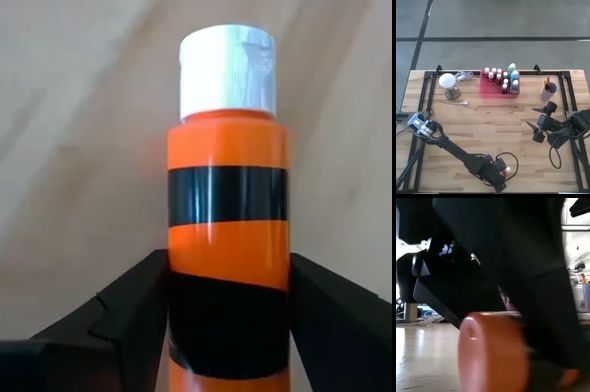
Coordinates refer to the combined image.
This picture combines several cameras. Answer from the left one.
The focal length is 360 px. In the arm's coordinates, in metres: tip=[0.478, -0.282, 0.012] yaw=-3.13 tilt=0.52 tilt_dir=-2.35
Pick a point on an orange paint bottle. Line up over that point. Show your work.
Orange paint bottle: pixel (229, 167)
Spot straight below the gripper: (226, 266)
Error right in the picture ≈ -0.010 m
Error up in the picture ≈ 0.027 m
Picture right, in the arm's axes = (cos(yaw), sin(yaw)) = (cos(-3.13), sin(-3.13)) = (-1.000, -0.012)
Picture up, in the arm's axes = (-sin(yaw), cos(yaw)) = (0.012, -1.000)
Move = error right × picture right + error up × picture up = -0.010 × (-1.000, -0.012) + 0.027 × (0.012, -1.000) = (0.010, -0.027) m
New position = tip + move = (0.478, -0.282) + (0.010, -0.027) = (0.488, -0.309) m
Length of the move = √(0.010² + (-0.027)²) = 0.029 m
Lined up before the move (within 0.02 m)? 0.029 ≥ 0.02, so no
